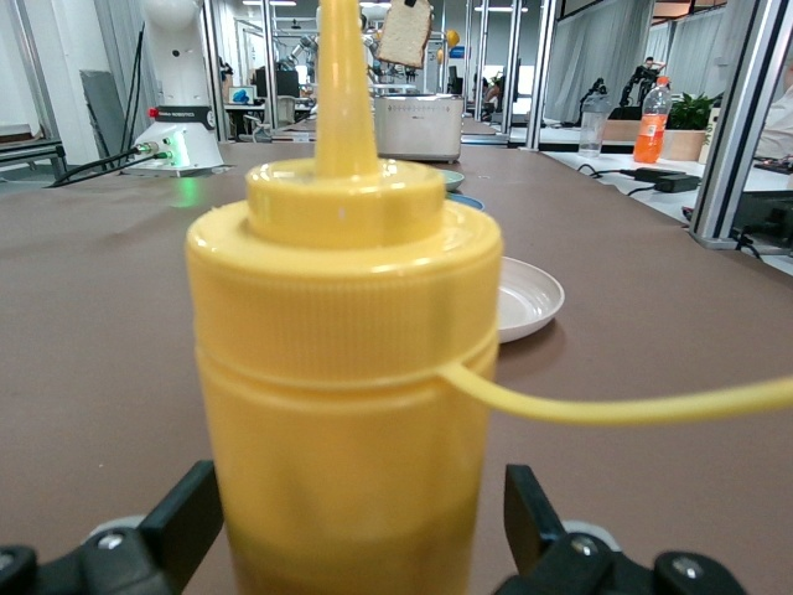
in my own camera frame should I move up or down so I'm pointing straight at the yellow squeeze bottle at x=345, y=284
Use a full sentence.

Pointing the TCP at the yellow squeeze bottle at x=345, y=284 means moving it in the image up.

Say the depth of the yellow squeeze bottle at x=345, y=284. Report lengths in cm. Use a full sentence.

From the lens, the yellow squeeze bottle at x=345, y=284 is about 8.3 cm away.

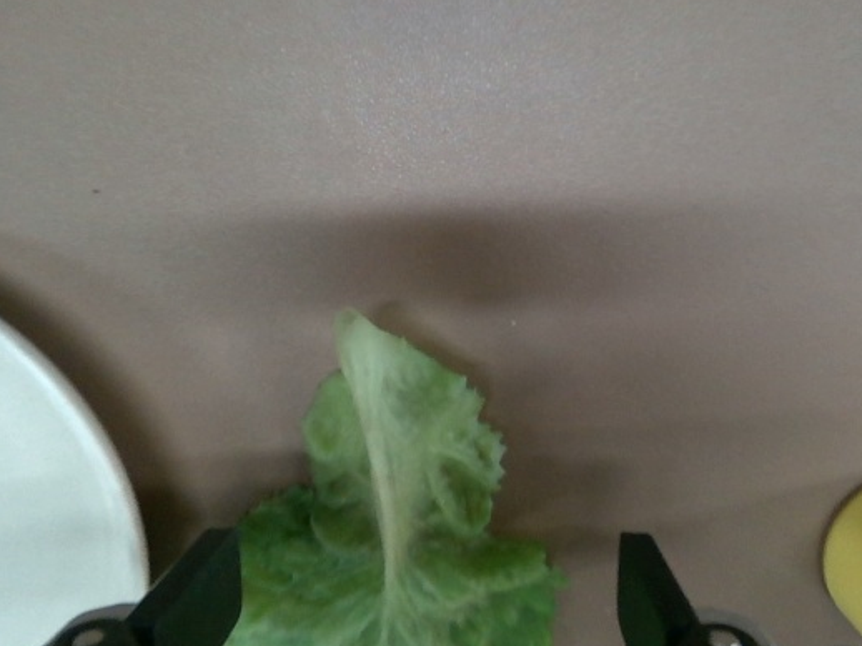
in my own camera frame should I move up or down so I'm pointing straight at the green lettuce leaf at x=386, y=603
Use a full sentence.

Pointing the TCP at the green lettuce leaf means moving it in the image down.

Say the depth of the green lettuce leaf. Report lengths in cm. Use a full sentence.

From the lens, the green lettuce leaf is about 19.7 cm away.

